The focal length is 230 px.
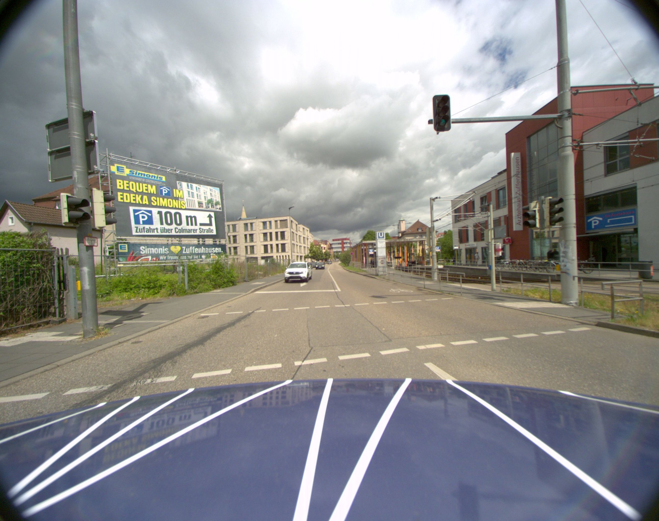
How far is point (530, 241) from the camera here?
25800 millimetres

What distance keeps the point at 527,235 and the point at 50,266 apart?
35834 mm

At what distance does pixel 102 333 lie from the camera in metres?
5.57

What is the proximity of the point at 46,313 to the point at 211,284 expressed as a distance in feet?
22.2

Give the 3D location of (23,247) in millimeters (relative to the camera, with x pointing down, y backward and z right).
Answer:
(-378, -5672, -7537)

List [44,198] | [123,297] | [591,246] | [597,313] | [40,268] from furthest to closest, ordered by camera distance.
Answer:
1. [44,198]
2. [591,246]
3. [123,297]
4. [597,313]
5. [40,268]

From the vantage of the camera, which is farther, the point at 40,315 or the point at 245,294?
the point at 245,294

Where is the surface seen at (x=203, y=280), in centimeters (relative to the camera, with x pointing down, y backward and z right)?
(95, -1272, -699)

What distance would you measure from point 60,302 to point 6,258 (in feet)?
4.91

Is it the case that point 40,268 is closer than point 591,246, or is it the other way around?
point 40,268

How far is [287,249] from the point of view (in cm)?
6499

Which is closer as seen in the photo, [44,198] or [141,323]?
[141,323]

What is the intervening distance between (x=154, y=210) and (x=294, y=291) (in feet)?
31.0

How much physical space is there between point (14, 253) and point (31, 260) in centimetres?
30

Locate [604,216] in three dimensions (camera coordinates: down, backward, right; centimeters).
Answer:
(-392, -1948, 2308)

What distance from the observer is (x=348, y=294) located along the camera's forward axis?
11156 millimetres

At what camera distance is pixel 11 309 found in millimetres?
5367

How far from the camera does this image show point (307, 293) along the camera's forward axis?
39.4 feet

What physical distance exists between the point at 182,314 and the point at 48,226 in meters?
20.3

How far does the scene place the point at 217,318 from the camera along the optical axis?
7.10 meters

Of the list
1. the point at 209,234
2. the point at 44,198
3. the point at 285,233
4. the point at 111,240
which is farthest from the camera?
the point at 285,233

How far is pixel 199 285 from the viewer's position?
1219cm

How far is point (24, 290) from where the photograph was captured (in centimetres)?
566
